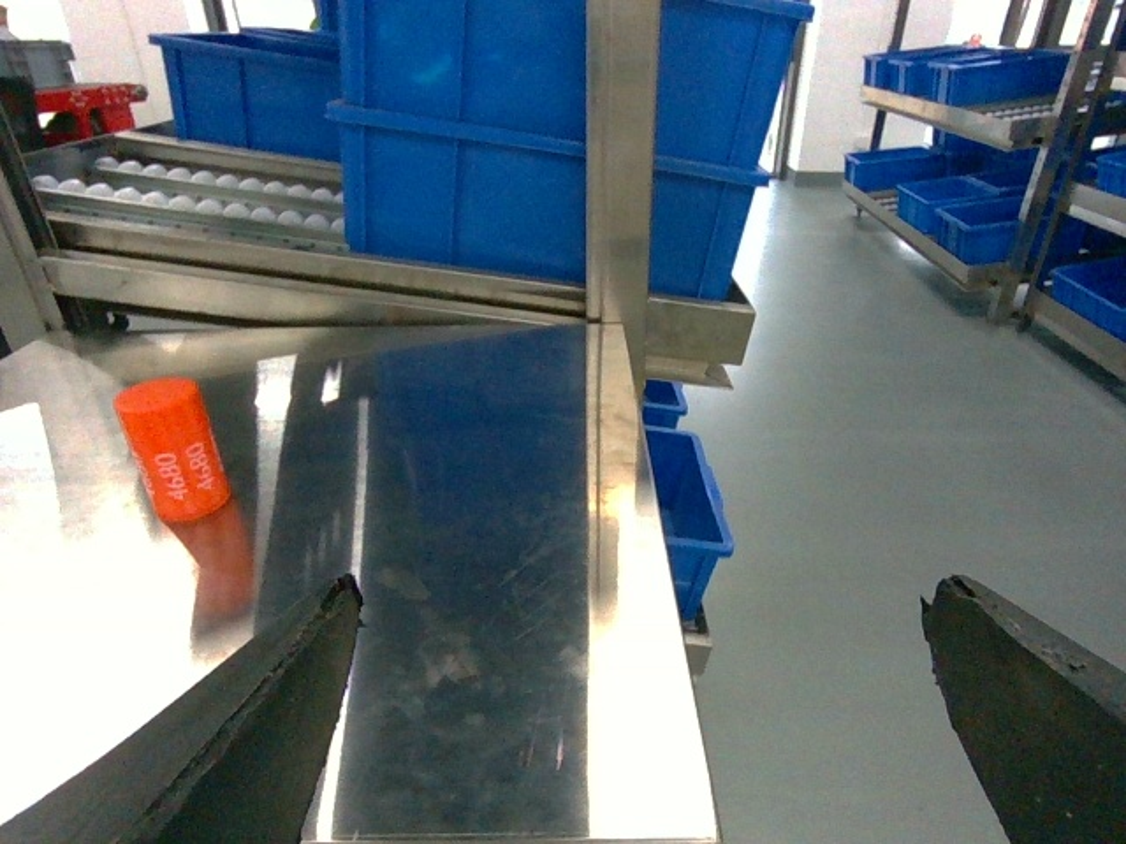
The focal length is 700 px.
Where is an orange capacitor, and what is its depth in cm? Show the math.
Position in the image: (173, 447)
Endpoints: (151, 381), (198, 521)
Size in pixels = sqrt((198 - 151)**2 + (521 - 381)**2) = 148 px
Physical size ~ 9.4 cm
Distance from the camera = focal length * physical size / size in pixels = 700 * 9.4 / 148 = 44.5 cm
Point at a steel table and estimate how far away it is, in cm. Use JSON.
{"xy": [477, 528], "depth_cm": 44.7}
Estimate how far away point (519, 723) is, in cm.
32.0
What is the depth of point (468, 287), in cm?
78.1
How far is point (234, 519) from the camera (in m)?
0.454
